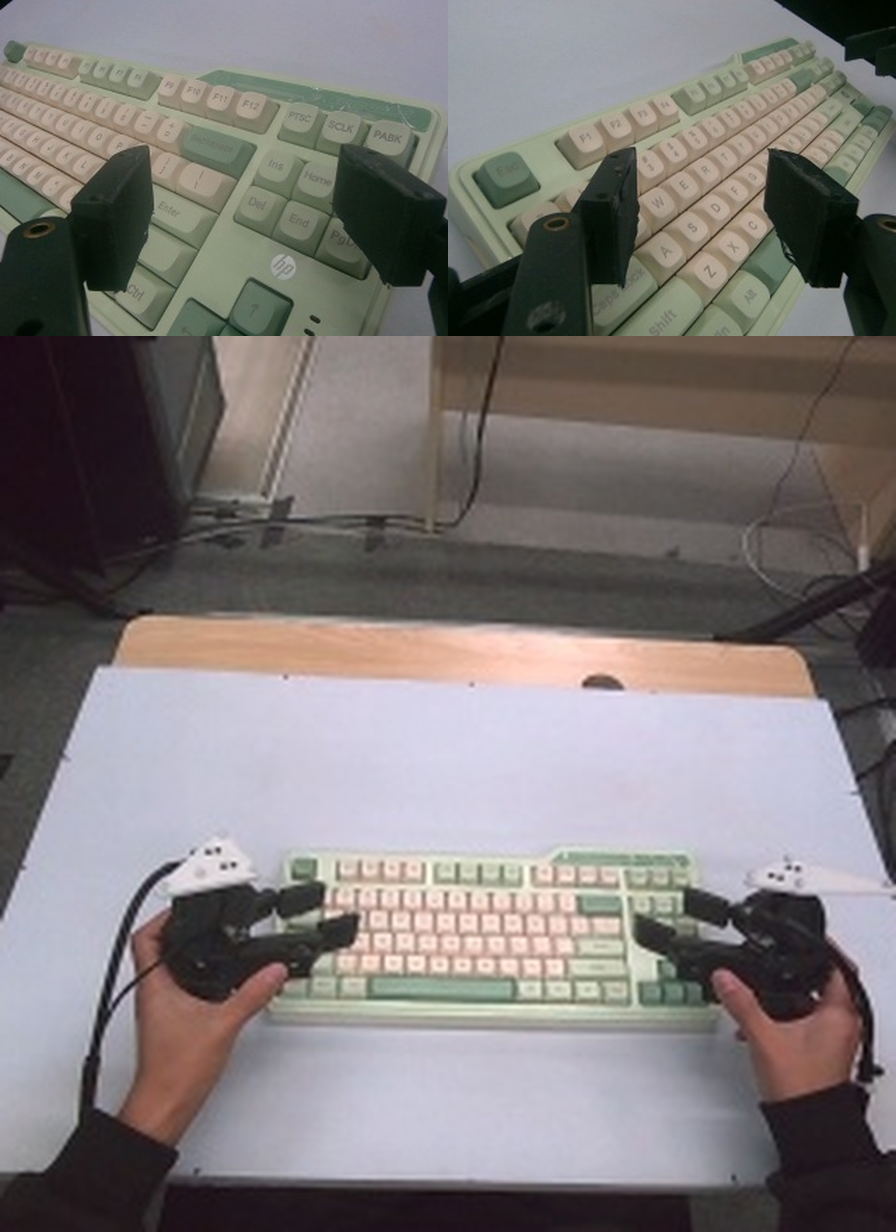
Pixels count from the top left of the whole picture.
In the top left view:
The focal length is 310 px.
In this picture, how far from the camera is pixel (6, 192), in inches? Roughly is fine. 7
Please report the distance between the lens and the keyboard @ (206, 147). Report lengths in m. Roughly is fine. 0.15
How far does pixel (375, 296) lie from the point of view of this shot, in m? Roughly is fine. 0.11
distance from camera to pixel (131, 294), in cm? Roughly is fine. 13
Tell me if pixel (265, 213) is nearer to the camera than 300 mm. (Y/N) Y
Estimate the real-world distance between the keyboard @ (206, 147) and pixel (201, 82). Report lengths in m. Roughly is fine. 0.04
